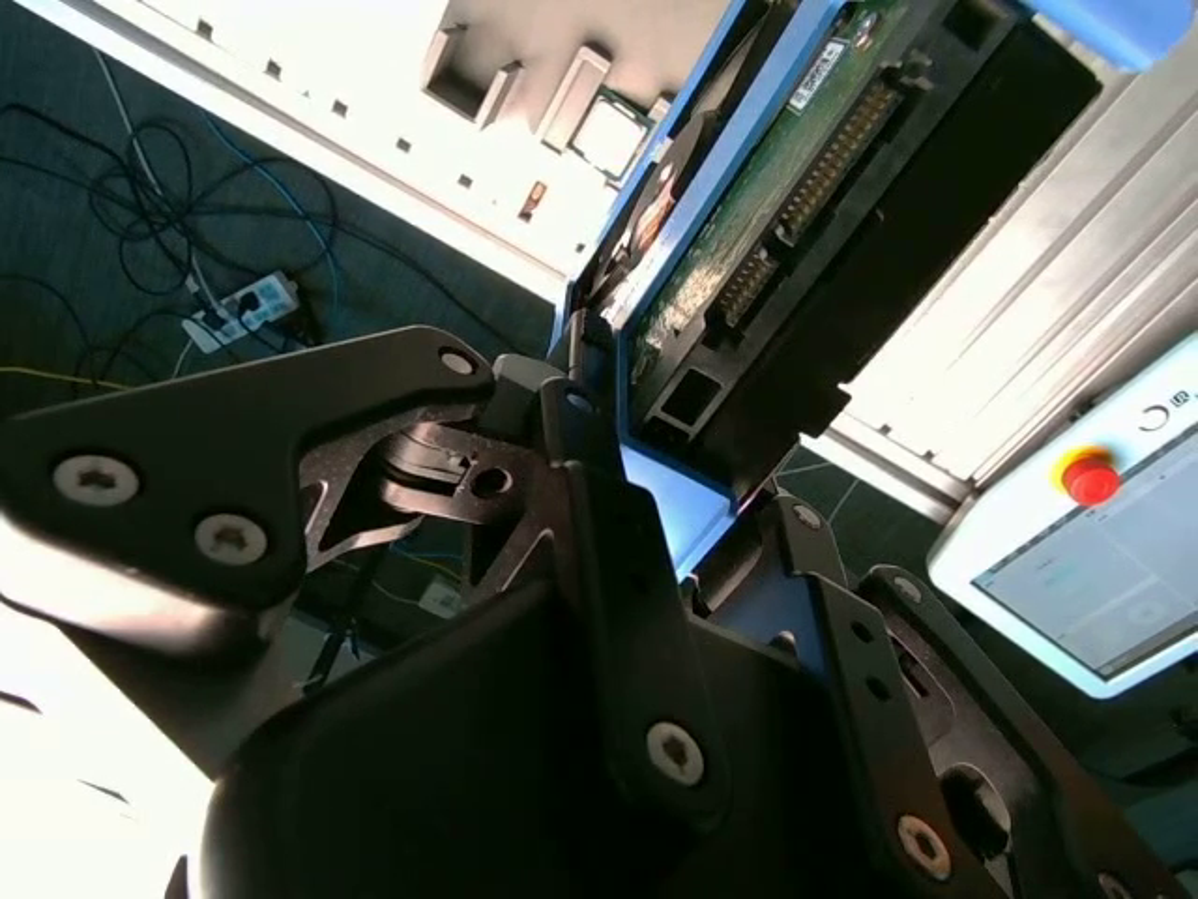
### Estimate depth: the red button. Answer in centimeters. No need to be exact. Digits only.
45

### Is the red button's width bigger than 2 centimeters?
Yes

